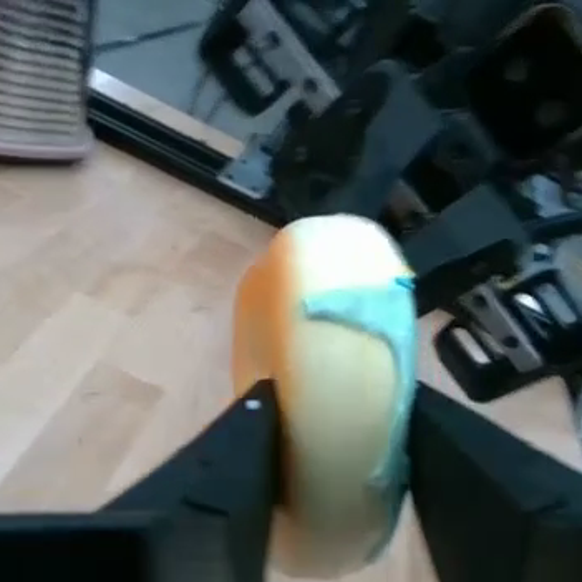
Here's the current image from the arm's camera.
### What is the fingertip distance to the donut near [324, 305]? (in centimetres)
approximately 2.4 cm

